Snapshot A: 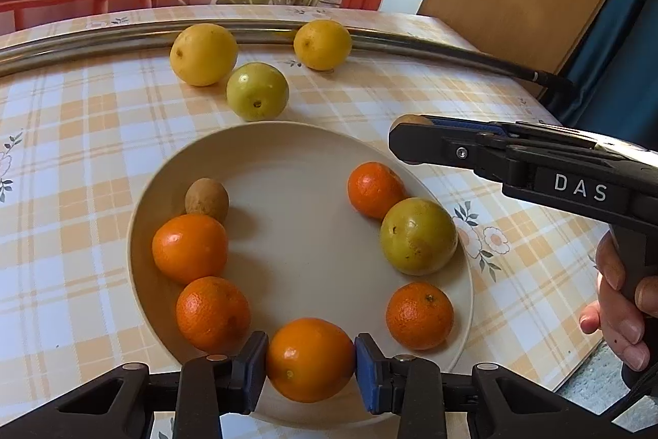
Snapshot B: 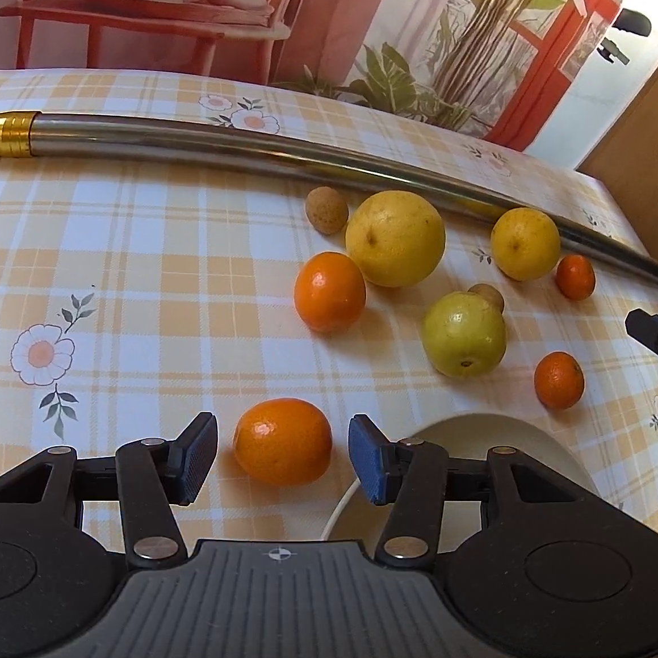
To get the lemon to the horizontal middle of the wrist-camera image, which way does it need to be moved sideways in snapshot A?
right
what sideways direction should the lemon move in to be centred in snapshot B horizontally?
left
